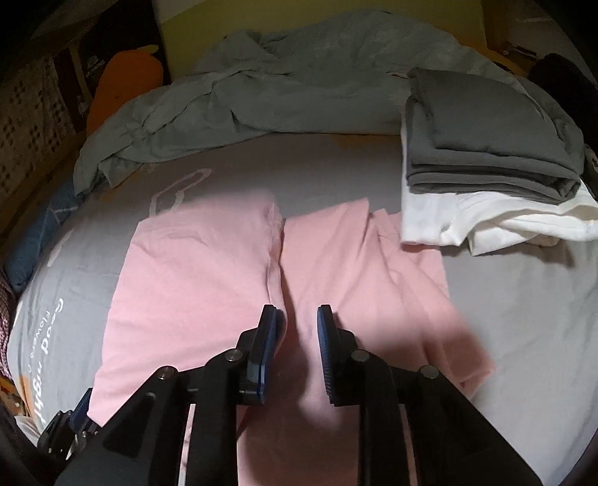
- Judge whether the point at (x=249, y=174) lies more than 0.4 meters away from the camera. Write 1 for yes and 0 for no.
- 0
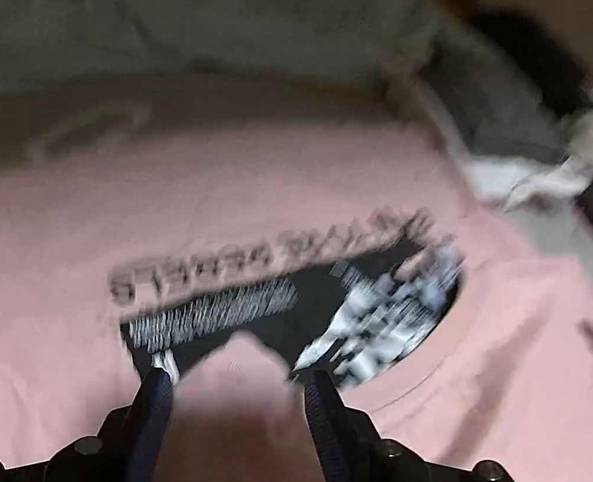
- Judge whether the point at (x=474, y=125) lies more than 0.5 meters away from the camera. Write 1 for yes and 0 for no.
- 0
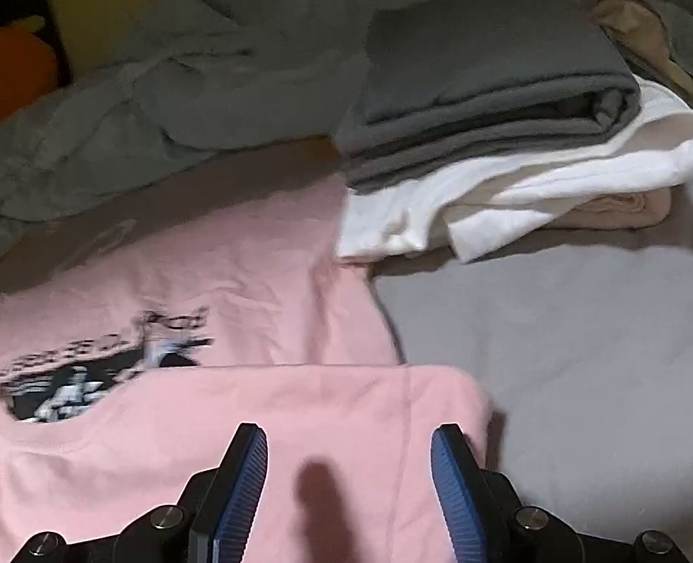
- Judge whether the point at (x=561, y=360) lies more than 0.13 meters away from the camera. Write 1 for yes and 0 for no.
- 1
